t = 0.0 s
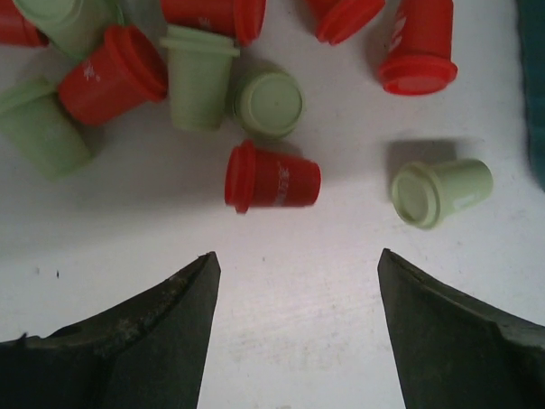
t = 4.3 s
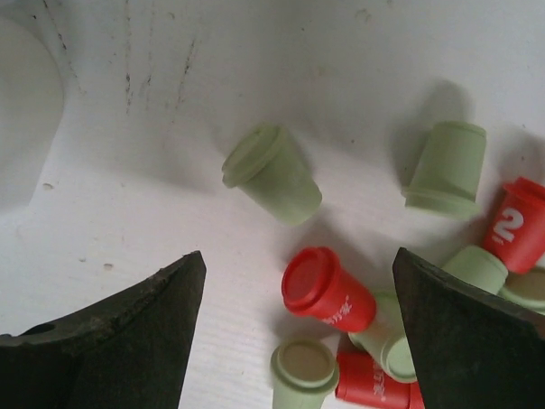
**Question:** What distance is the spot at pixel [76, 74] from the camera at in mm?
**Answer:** 163 mm

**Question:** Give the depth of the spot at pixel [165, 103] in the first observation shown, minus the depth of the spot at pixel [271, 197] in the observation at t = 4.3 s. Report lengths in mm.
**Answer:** 32 mm

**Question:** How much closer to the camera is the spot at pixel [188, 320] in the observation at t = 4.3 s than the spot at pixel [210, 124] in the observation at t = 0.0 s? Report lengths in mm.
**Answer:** 42 mm

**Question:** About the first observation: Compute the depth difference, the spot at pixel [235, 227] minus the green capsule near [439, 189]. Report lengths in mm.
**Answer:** 32 mm

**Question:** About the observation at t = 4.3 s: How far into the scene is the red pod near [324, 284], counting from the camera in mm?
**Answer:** 160 mm

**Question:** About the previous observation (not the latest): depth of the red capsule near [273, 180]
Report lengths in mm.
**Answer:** 166 mm

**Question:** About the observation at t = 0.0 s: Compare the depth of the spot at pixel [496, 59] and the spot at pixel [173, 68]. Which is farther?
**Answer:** the spot at pixel [496, 59]

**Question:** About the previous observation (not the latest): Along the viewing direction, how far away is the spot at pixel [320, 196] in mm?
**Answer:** 200 mm

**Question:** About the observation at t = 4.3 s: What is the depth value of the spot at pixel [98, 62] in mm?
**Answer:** 162 mm

